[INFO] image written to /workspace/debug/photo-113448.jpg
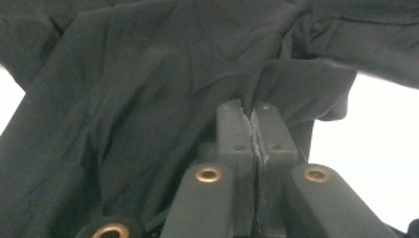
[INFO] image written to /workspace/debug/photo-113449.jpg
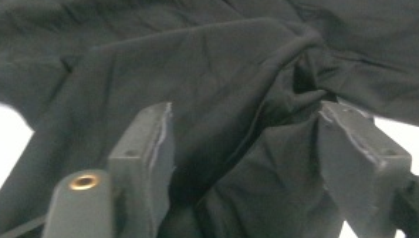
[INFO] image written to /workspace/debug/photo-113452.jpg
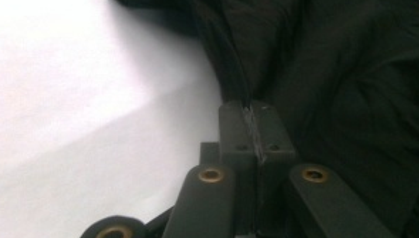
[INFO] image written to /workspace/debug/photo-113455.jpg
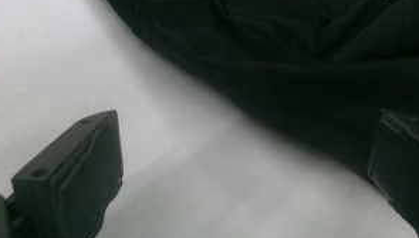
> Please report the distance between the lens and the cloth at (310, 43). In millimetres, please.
182
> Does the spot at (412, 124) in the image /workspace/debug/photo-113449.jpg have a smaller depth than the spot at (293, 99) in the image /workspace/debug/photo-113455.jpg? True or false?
false
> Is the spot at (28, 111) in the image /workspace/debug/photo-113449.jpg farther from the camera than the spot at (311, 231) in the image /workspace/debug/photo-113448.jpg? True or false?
true
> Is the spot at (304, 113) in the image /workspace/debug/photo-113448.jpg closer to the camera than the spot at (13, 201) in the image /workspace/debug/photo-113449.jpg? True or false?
false
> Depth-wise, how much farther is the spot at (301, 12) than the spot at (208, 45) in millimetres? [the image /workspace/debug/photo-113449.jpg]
44
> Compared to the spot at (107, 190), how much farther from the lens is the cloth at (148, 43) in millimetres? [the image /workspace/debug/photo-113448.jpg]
38
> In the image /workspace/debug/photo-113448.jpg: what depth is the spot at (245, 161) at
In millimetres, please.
81
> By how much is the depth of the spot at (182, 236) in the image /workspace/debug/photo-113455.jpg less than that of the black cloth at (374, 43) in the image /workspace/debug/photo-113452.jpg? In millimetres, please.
61
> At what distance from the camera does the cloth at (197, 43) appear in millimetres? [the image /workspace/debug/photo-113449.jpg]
173
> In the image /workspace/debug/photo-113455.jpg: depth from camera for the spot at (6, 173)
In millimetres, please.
120
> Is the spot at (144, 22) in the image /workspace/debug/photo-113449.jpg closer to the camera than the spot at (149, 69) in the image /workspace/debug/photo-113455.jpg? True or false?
false
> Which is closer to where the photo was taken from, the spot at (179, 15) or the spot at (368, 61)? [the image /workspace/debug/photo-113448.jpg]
spot at (179, 15)
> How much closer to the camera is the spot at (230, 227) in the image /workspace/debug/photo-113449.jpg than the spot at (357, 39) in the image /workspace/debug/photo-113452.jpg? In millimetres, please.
51
